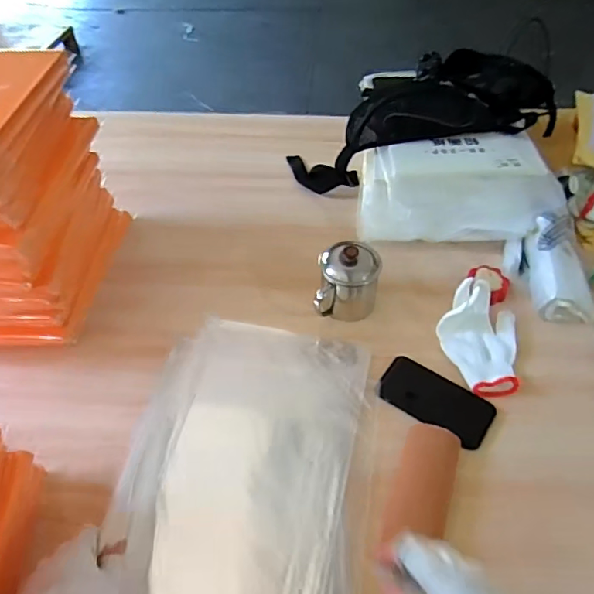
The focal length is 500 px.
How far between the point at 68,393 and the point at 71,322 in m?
0.106

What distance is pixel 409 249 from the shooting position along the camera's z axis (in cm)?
88.5

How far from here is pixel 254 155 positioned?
1063 millimetres

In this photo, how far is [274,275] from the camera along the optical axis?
2.776 feet

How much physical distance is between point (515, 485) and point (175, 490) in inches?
16.26

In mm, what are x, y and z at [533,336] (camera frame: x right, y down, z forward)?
(344, 58, 721)

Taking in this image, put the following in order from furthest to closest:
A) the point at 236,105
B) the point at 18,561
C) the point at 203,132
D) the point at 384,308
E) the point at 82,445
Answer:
the point at 236,105 > the point at 203,132 > the point at 384,308 > the point at 82,445 > the point at 18,561

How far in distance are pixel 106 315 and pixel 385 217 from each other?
0.480 metres

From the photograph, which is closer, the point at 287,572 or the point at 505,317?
the point at 287,572

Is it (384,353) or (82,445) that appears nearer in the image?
(82,445)

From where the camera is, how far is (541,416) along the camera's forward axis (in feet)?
2.121

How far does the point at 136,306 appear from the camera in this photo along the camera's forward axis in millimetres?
792

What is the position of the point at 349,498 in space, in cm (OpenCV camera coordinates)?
(6.3, 24.0, 59.2)

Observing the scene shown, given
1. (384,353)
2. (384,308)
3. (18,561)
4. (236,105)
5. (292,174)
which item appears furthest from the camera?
(236,105)

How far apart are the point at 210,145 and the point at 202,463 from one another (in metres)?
0.733

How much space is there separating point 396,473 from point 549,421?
0.710 ft

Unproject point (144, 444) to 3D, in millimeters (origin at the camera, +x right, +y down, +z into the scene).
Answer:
(-188, 181, 610)

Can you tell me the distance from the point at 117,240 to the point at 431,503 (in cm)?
64.6

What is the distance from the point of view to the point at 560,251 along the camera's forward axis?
759 millimetres

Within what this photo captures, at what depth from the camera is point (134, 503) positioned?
0.560m

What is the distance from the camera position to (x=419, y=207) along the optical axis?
32.49 inches

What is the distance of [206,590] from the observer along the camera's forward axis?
20.35 inches
